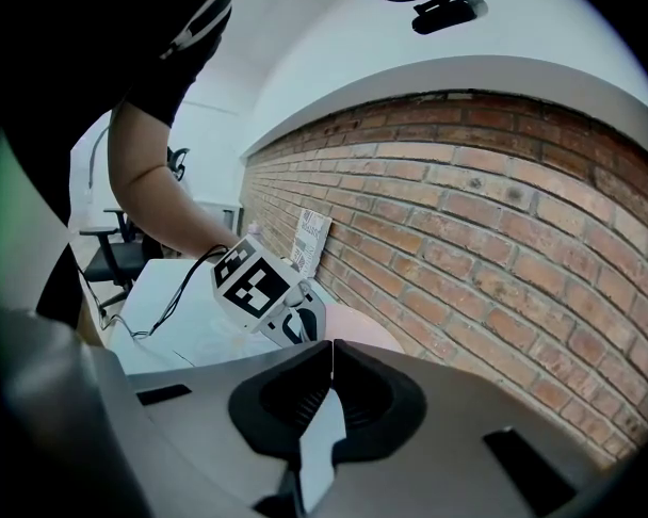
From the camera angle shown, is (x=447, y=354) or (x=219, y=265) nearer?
(x=219, y=265)

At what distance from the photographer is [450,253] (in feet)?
0.98

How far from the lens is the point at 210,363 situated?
0.23 m

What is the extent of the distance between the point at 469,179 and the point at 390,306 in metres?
0.37

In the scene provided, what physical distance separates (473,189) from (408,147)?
0.22 metres

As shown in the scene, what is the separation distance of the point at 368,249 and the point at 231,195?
2962 mm

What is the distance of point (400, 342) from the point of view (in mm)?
385

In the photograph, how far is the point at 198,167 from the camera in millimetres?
2169

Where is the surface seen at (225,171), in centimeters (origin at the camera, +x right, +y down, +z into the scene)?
(-172.4, -152.0, 239.2)

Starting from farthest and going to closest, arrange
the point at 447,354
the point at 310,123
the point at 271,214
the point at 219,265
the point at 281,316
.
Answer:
the point at 271,214 > the point at 310,123 > the point at 447,354 > the point at 281,316 > the point at 219,265

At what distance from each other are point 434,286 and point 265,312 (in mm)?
356

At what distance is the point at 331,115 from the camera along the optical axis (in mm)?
642

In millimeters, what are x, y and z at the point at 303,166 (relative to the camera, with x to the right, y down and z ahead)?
(-119, -510, 826)

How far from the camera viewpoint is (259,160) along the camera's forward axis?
5.523ft

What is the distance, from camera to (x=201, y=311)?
337 millimetres

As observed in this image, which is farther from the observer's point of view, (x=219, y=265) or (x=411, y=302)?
(x=411, y=302)

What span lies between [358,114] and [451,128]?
388 millimetres

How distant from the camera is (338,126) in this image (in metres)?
0.60

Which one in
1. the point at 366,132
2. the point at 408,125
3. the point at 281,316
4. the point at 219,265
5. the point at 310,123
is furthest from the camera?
the point at 310,123

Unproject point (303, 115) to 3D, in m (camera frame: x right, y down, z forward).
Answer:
(-0.112, -0.716, 0.653)

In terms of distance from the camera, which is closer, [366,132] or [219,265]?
[219,265]

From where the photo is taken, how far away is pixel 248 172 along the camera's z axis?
84.19 inches

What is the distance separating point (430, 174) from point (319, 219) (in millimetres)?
396
